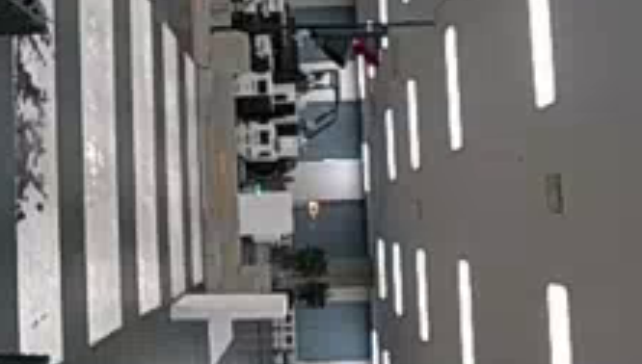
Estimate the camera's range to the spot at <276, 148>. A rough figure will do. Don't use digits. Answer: nine hundred fifty-five centimetres
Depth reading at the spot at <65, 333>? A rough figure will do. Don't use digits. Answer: two hundred sixty-nine centimetres
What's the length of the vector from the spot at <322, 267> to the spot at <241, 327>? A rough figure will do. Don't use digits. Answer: four hundred twenty-seven centimetres
